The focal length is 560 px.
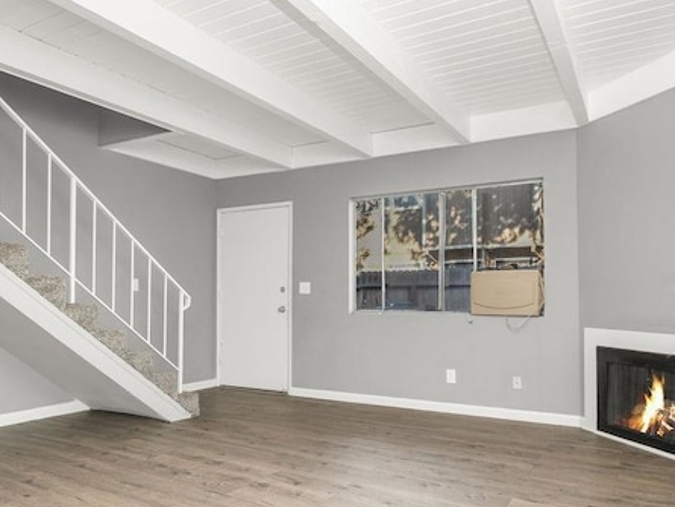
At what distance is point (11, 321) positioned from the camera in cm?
383

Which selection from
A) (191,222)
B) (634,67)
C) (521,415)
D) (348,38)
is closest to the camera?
(348,38)

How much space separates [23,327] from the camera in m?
3.86

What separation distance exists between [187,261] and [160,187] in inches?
34.5

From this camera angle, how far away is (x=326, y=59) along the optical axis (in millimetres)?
3919

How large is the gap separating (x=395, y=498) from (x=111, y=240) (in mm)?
3787

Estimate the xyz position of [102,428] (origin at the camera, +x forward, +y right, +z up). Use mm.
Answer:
(4460, -1919, -1430)

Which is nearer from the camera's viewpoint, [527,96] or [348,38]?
[348,38]

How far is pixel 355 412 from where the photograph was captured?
524cm

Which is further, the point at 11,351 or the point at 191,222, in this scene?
the point at 191,222

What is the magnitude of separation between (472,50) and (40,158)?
3.69 meters

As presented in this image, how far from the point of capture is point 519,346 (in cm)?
495

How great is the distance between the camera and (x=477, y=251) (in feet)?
17.5

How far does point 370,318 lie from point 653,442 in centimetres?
264

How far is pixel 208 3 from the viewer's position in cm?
310

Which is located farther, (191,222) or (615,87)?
(191,222)

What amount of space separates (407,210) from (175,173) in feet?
8.45

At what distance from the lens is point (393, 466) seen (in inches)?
141

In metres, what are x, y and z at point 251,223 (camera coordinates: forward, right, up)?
(6.50, -1.00, 0.34)

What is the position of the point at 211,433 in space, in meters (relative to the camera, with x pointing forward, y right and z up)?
(4.36, -1.00, -1.42)

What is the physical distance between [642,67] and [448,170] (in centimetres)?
175

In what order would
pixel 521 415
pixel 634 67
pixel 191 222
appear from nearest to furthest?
pixel 634 67 → pixel 521 415 → pixel 191 222

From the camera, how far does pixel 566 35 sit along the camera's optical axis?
331 cm
